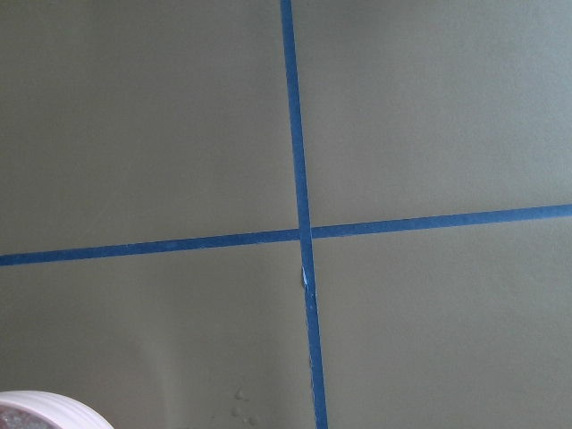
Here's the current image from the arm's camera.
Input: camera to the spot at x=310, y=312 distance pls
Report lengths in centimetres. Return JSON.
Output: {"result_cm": 36.0}
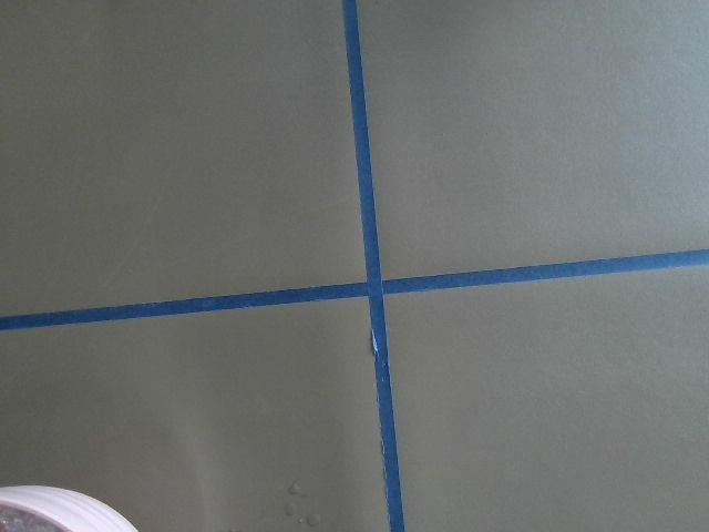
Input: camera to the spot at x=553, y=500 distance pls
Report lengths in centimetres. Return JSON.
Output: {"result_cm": 34.7}
